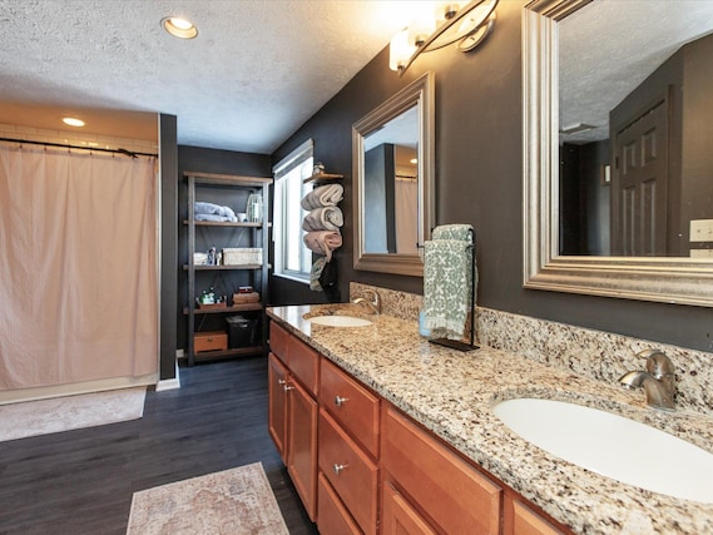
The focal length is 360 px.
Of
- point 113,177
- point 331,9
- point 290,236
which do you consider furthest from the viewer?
point 290,236

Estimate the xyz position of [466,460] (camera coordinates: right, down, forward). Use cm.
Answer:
(20, 35, 67)

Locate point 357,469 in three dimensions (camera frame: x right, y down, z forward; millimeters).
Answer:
(2, 580, 1029)

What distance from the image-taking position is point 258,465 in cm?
189

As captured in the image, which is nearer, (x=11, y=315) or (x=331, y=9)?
(x=331, y=9)

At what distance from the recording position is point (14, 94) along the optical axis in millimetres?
2451

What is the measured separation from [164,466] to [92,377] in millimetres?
1507

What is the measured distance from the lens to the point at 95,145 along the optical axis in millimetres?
3381

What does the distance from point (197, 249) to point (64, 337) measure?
144 centimetres

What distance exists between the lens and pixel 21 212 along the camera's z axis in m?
2.59

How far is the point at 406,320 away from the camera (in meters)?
1.73

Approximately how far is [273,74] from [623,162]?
1996 mm

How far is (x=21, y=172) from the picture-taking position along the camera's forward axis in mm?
2573

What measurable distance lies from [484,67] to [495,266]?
722 mm

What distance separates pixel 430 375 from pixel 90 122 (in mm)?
3630

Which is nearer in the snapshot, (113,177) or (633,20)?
(633,20)

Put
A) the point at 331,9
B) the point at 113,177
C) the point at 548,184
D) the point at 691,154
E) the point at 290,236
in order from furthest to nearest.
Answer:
the point at 290,236, the point at 113,177, the point at 331,9, the point at 548,184, the point at 691,154

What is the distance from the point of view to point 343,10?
5.28ft

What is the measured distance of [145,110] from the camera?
279 cm

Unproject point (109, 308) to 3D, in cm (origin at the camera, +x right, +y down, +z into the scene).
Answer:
(-205, 34, 287)

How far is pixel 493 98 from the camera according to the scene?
1.28 m

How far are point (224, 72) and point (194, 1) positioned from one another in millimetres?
653

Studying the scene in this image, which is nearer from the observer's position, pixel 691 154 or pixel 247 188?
pixel 691 154
